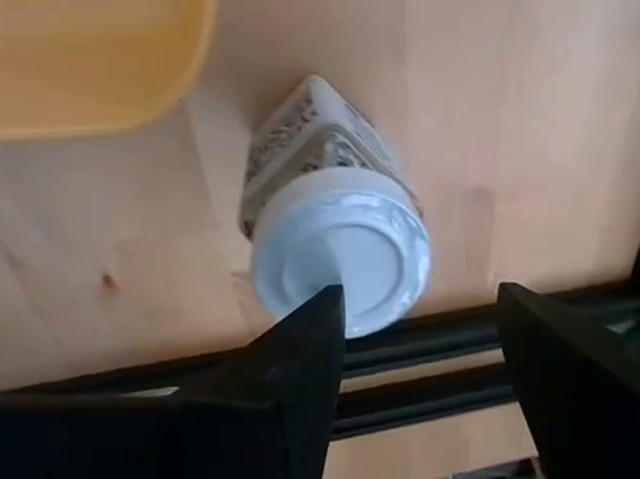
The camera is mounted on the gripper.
Suppose the yellow bin at x=70, y=61 moved straight down the image without any sideways drift. Would it end up in the right half of the frame?
=> No
With the gripper at the image centre, which of its sides is more likely to bump the yellow bin at x=70, y=61, left or right?
=> Left
